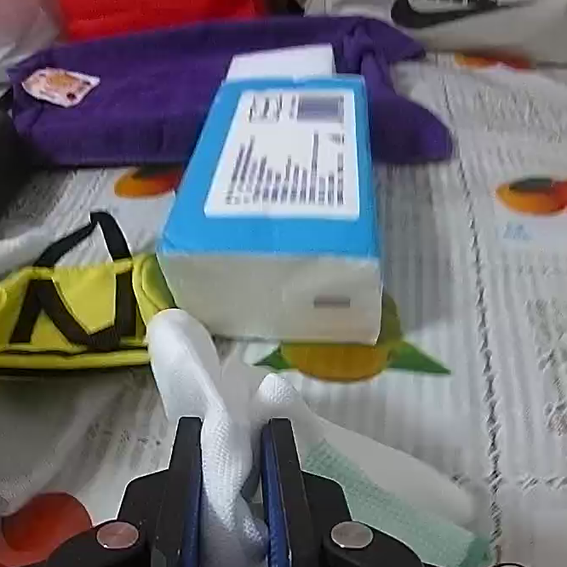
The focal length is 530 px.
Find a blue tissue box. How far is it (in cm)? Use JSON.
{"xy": [267, 249], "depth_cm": 19.7}
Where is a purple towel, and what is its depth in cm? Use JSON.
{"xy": [135, 83], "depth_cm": 46.4}
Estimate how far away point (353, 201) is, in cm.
20.9
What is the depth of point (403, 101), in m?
0.319
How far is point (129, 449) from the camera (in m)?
0.207
